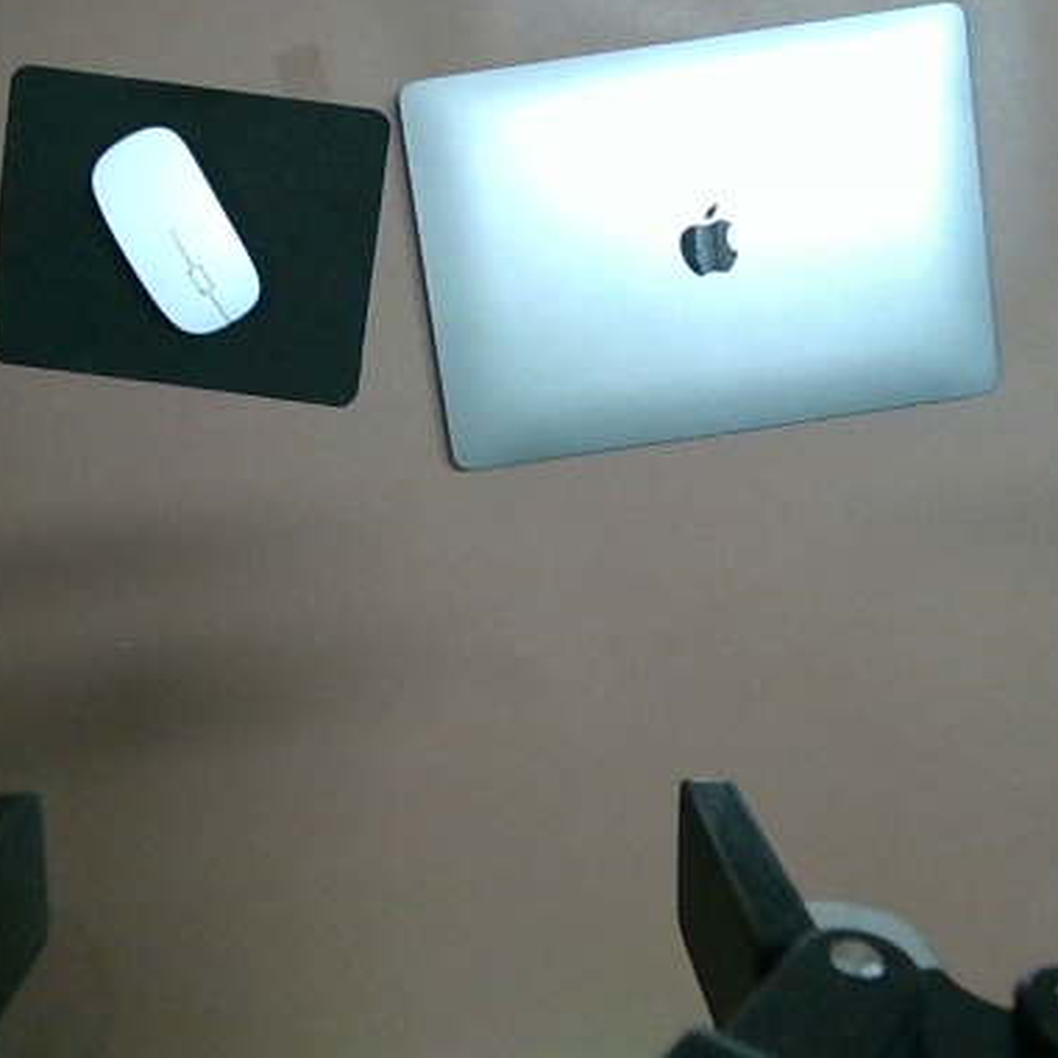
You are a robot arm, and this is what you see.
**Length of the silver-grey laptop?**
30 centimeters

